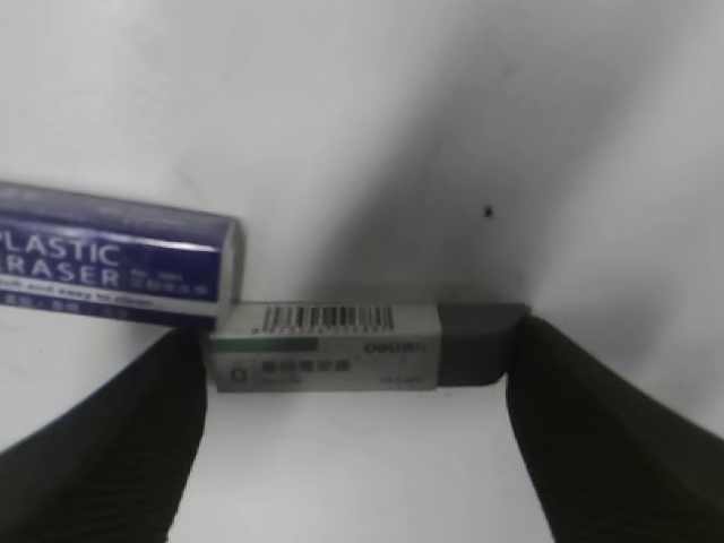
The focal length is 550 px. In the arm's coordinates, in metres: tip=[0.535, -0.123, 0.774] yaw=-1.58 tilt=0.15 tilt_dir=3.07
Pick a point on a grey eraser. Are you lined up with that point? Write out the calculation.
Grey eraser: at (362, 345)
Where the gripper would land: (358, 367)
Gap right in the image ~ 0.001 m
Gap up in the image ~ 0.010 m
Image right, in the arm's axes = (cos(yaw), sin(yaw)) = (cos(-1.58), sin(-1.58)) = (-0.009, -1.000)
Image up, in the arm's axes = (-sin(yaw), cos(yaw)) = (1.000, -0.009)
Move = gap right * image right + gap up * image up = 0.001 * (-0.009, -1.000) + 0.010 * (1.000, -0.009) = (0.010, -0.001) m
New position = tip + move = (0.535, -0.123) + (0.010, -0.001) = (0.545, -0.124) m
Distance to move = sqrt(0.010**2 + (-0.001)**2) = 0.010 m
Lined up (within 0.02 m)? 0.010 < 0.02, so yes
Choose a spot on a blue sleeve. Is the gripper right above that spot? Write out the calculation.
Blue sleeve: at (114, 266)
Where the gripper would land: (358, 367)
Gap right in the image ~ -0.044 m
Gap up in the image ~ 0.031 m
Image right, in the arm's axes = (cos(yaw), sin(yaw)) = (cos(-1.58), sin(-1.58)) = (-0.009, -1.000)
Image up, in the arm's axes = (-sin(yaw), cos(yaw)) = (1.000, -0.009)
Move = gap right * image right + gap up * image up = -0.044 * (-0.009, -1.000) + 0.031 * (1.000, -0.009) = (0.031, 0.044) m
New position = tip + move = (0.535, -0.123) + (0.031, 0.044) = (0.566, -0.079) m
Distance to move = sqrt(0.031**2 + 0.044**2) = 0.054 m
Lined up (within 0.02 m)? 0.054 >= 0.02, so no
